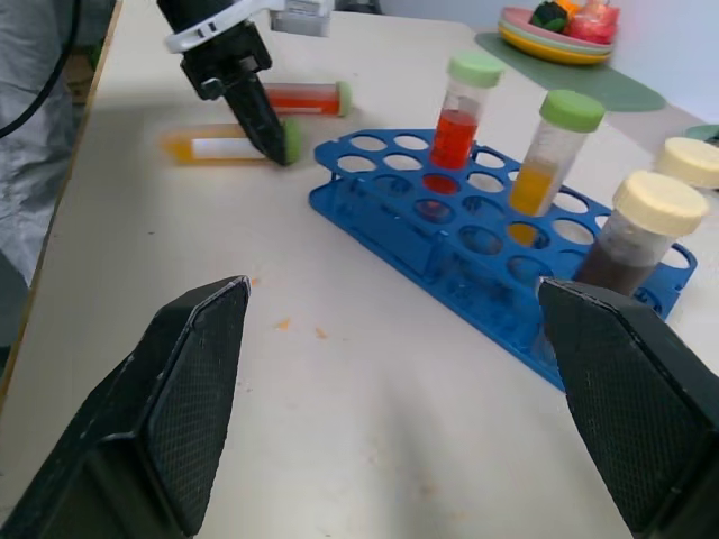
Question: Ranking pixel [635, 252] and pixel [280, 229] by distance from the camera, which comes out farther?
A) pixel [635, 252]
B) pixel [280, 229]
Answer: B)

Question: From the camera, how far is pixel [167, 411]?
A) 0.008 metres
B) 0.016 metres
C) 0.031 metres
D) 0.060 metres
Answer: D)

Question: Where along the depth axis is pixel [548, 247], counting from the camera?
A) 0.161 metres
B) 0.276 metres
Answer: B)

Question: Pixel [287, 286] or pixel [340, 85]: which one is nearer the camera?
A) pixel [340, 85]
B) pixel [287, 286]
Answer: B)

